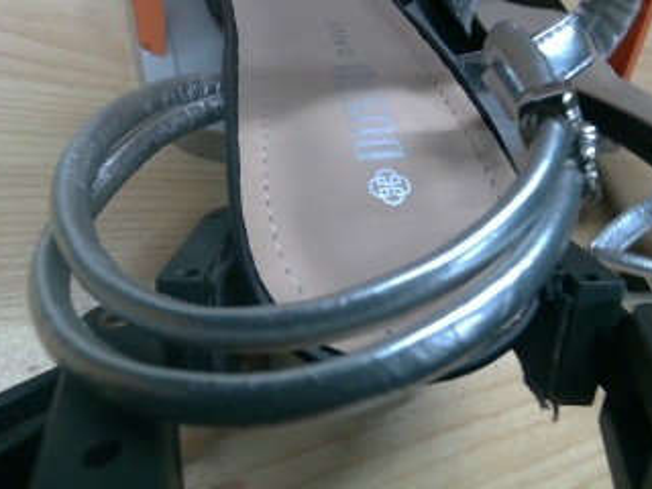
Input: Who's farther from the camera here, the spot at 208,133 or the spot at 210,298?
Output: the spot at 208,133
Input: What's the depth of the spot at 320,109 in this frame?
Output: 4 inches
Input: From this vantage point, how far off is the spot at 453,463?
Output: 5 inches
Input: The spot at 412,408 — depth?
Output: 5 inches
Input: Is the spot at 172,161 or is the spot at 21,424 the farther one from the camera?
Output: the spot at 172,161
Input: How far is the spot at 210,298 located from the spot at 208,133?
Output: 3 inches
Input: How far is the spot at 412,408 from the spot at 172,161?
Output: 4 inches
